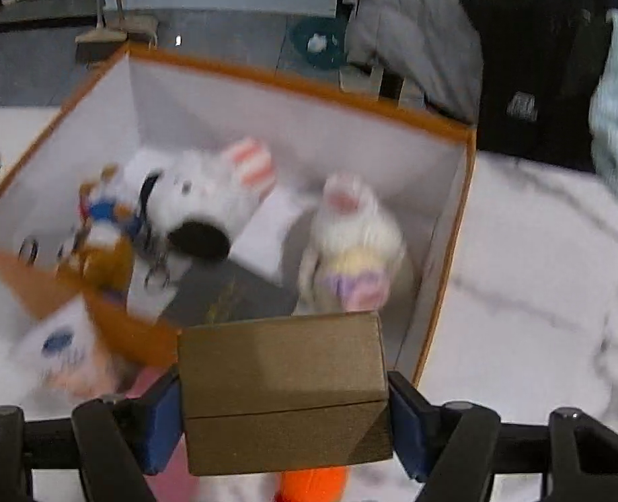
Q: If you stretched a string from point (423, 29) straight to point (309, 279), how long would it be? I need it in inches.
A: 23.5
Q: I'd like the distance from the camera to point (309, 279). I need it in inches.
A: 14.1
Q: Is the camera more than 20 in away from point (101, 202)? Answer yes or no.
A: no
Q: Which is at a greater distance from the camera, point (423, 29) or point (104, 274)?
A: point (423, 29)
Q: Is point (270, 106) more than 6 in from where the picture was taken? Answer yes or no.
A: yes
